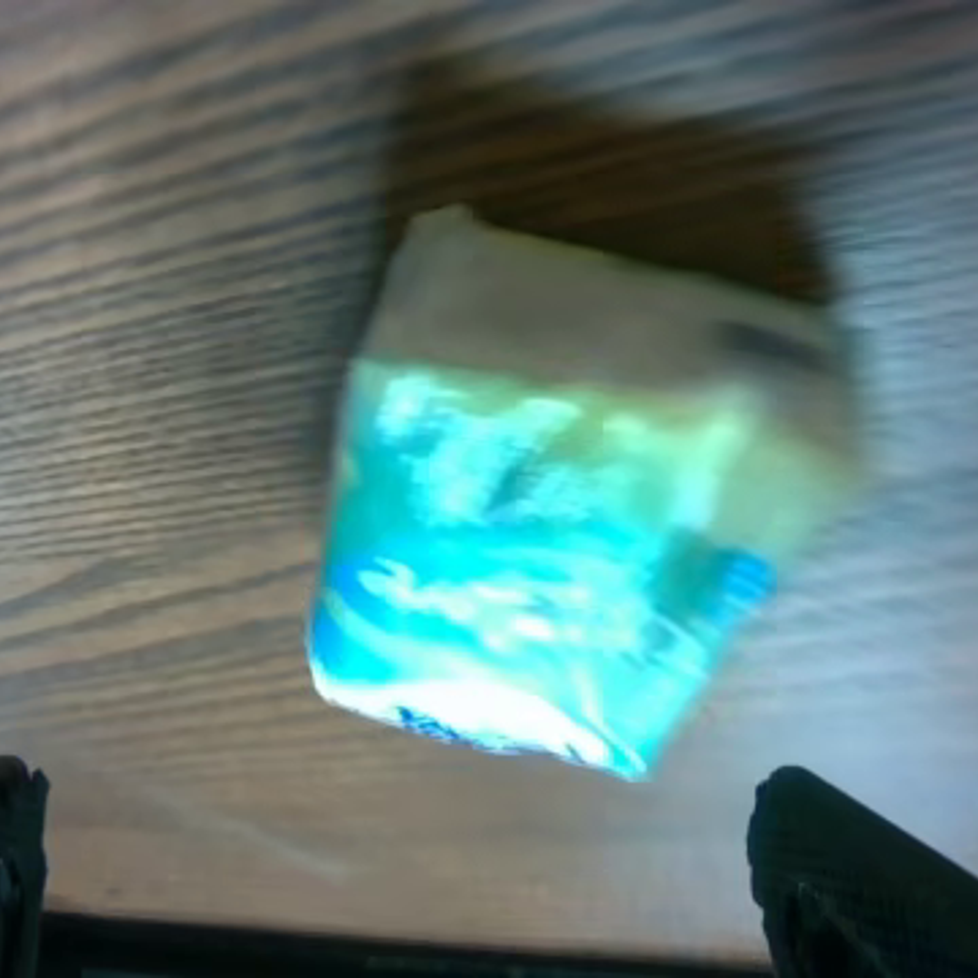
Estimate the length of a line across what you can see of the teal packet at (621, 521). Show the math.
Real size ≈ 4.6 cm
Edges: (338, 443), (781, 566)
Apparent size = √((781 - 338)² + (566 - 443)²) = 460 px
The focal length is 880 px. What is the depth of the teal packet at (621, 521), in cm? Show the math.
Depth = focal length · real size / apparent size = 880 · 4.6 / 460 = 8.8 cm
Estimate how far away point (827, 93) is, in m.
0.081
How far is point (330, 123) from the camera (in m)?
0.092
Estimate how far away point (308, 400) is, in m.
0.122
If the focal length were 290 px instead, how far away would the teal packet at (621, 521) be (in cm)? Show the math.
Depth = focal length · real size / apparent size = 290 · 4.6 / 460 = 2.9 cm
